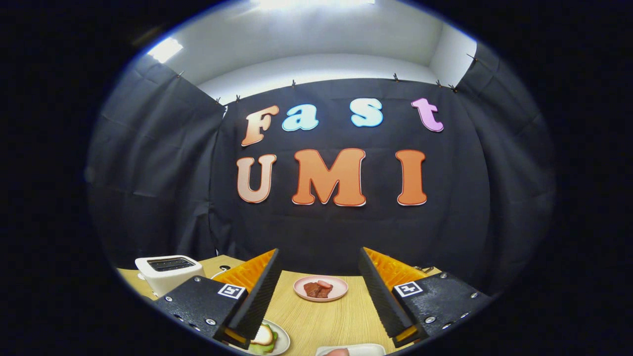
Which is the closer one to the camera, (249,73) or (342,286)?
(342,286)

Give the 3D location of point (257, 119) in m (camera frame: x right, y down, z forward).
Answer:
(-0.444, -0.522, 0.992)

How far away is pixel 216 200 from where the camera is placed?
100.8 cm

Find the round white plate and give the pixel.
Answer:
(283, 340)

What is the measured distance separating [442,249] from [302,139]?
1.023 m

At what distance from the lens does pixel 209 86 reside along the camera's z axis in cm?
140.8

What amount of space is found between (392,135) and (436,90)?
1.956 ft

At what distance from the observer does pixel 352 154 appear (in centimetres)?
77.0

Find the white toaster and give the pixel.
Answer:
(168, 272)

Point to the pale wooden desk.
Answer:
[326,321]

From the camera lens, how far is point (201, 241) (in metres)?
0.856

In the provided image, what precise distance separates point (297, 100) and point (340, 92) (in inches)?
11.14

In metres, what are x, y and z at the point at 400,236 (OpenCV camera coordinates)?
(0.372, 0.280, 0.660)

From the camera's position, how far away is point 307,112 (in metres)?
0.883

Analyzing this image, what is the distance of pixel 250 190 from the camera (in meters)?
0.918

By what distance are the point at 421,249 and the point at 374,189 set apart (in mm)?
430

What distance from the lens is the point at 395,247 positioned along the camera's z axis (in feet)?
2.154

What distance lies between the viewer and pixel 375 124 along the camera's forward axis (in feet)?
2.507

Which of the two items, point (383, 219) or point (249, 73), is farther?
point (249, 73)

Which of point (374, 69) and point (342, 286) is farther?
point (374, 69)
